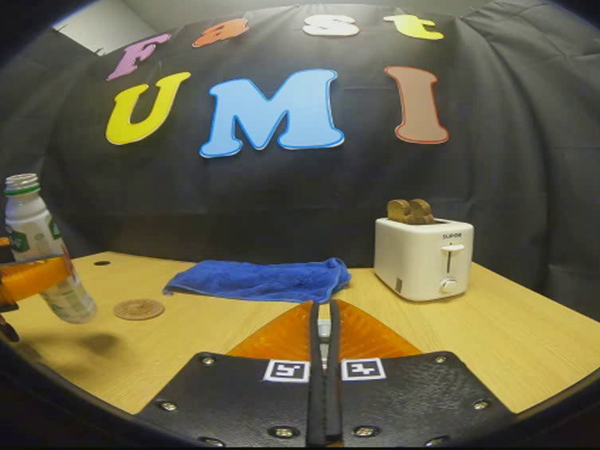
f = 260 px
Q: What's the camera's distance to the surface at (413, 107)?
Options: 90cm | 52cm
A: 52cm
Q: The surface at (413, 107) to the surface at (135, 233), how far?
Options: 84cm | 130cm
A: 84cm
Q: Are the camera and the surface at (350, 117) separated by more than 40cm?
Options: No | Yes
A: Yes
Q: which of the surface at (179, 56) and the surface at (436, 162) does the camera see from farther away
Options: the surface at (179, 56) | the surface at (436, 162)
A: the surface at (179, 56)
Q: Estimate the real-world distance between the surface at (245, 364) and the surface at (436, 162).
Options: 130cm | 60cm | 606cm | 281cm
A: 60cm
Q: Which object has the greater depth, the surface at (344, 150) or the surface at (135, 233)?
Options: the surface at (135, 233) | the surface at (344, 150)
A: the surface at (135, 233)
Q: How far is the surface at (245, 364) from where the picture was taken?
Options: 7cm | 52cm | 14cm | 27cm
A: 7cm
